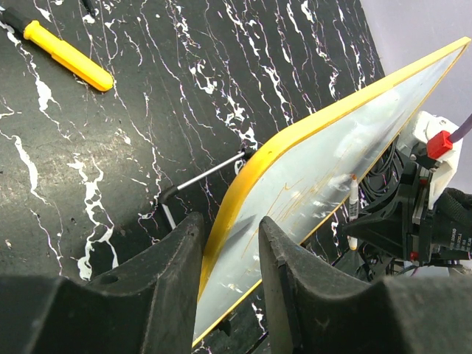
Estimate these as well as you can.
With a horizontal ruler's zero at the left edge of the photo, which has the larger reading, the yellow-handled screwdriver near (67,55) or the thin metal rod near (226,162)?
the thin metal rod
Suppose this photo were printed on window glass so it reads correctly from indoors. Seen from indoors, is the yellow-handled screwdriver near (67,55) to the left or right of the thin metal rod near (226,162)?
left
